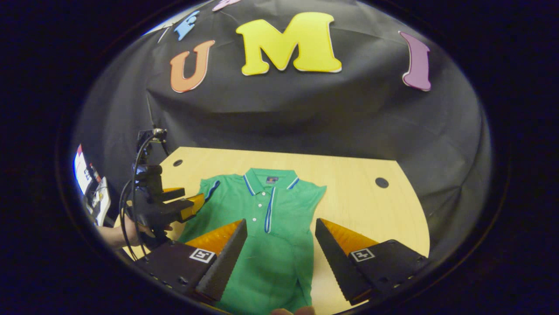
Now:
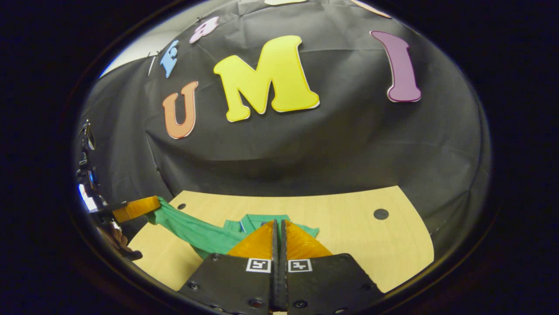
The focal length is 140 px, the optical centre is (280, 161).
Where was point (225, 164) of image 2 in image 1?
[230, 118]
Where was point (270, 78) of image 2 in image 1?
[296, 41]
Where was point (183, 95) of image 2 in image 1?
[196, 52]
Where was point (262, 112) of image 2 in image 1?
[282, 68]
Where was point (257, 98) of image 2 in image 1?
[279, 56]
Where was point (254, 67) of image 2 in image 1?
[281, 31]
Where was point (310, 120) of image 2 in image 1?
[329, 82]
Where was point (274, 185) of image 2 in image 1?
[279, 142]
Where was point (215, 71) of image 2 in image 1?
[237, 31]
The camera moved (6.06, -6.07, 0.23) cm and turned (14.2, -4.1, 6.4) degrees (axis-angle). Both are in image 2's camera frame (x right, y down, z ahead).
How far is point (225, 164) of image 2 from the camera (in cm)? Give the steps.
Same point in image 1: (230, 118)
Lens distortion: too large to triangulate
Depth by eye ≈ 57.8 cm
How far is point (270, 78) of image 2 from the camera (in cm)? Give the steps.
Same point in image 1: (296, 41)
Lens distortion: too large to triangulate
Depth by eye ≈ 35.8 cm
